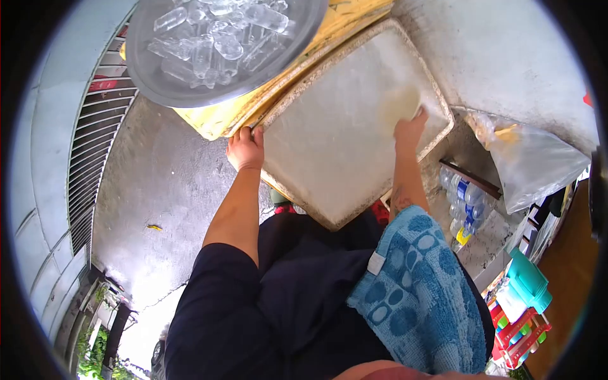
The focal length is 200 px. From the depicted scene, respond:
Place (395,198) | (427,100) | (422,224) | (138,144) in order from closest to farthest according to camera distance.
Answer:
(422,224)
(395,198)
(427,100)
(138,144)

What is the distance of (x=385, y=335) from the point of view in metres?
0.14

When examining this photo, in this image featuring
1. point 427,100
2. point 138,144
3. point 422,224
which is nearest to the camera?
point 422,224

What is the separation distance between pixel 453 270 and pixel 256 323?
0.657 ft

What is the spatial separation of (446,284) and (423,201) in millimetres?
262

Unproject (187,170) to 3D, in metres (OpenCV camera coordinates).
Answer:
(-0.682, -0.125, 0.925)

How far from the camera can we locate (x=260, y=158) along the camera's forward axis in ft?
1.47

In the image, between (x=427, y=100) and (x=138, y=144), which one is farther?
(x=138, y=144)

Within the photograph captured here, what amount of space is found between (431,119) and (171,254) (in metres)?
1.85

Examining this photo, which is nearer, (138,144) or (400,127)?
(400,127)

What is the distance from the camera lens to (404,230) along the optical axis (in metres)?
0.19

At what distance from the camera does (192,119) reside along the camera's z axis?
31.4 cm

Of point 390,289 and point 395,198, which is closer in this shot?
point 390,289

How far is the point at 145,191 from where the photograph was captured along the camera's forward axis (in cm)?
89.3

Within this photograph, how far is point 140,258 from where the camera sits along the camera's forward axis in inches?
48.48

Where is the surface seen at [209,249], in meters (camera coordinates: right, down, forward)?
(-0.146, 0.082, 0.248)

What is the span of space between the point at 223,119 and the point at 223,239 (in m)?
0.22

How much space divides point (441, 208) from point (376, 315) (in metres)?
1.34

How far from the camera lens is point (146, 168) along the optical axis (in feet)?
2.75

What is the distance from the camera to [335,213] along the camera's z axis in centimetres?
64.1

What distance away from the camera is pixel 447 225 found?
1.26 m

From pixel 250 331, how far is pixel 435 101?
696mm

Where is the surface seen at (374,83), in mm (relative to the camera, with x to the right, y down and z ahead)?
(226, -383, 574)
